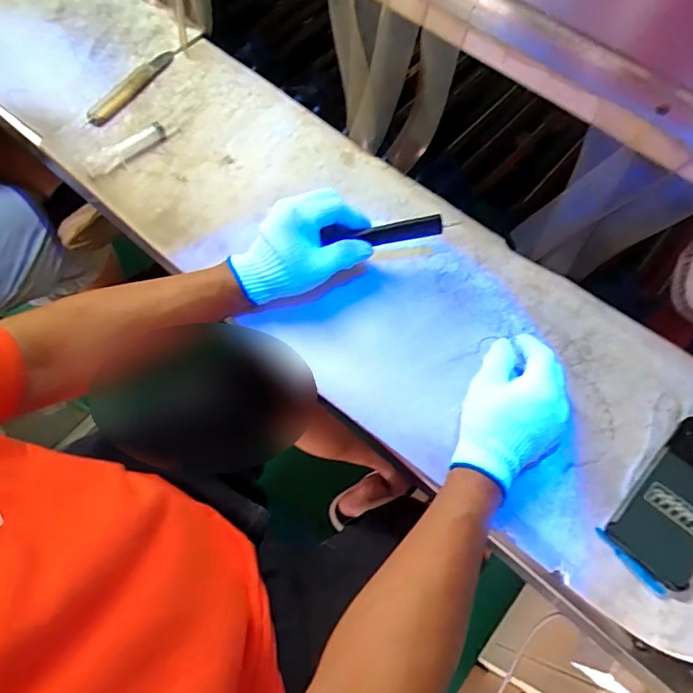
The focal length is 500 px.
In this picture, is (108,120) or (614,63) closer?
(614,63)

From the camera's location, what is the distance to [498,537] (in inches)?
19.07

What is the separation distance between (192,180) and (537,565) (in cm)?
60.9

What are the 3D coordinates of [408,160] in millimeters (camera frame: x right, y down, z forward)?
(83, -248, 663)

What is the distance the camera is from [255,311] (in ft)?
1.888

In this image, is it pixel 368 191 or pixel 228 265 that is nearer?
pixel 228 265

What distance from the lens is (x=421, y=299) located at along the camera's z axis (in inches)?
23.72

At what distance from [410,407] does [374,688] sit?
0.854 feet

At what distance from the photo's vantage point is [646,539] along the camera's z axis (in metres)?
0.473

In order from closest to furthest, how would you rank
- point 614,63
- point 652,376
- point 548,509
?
point 614,63 < point 548,509 < point 652,376

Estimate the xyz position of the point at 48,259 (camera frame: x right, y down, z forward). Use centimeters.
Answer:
(-51.6, -15.0, 86.2)

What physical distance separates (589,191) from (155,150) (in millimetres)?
538

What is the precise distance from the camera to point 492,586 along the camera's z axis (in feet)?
3.408

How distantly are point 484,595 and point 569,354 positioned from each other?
27.18 inches

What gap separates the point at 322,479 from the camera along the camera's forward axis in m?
1.304

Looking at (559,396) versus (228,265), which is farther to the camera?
(228,265)

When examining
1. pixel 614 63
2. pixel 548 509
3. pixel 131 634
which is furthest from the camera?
pixel 548 509

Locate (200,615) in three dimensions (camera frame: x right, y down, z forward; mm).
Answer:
(-113, 209, 388)

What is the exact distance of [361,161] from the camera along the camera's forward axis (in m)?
0.684

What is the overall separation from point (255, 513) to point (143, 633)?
27.5 centimetres

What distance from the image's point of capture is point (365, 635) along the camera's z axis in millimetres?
401

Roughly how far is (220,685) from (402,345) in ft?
1.191

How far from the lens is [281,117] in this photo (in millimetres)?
709
